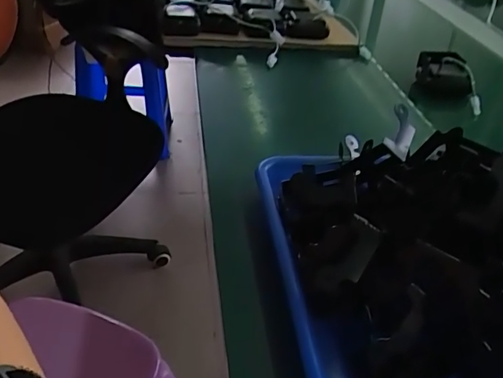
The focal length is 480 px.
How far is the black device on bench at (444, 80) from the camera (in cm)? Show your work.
Edges: (408, 91), (472, 91)
Real size ~ 9.7 cm
Size in the image = 472 - 408 = 64 px
Distance = focal length * real size / size in the image = 480 * 9.7 / 64 = 72.8 cm
